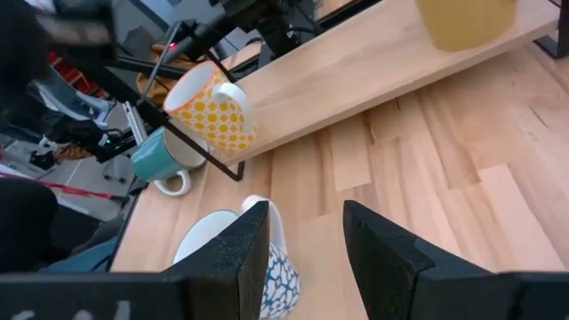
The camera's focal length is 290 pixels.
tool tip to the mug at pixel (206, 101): 25.4 cm
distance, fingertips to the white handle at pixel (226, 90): 24.6 cm
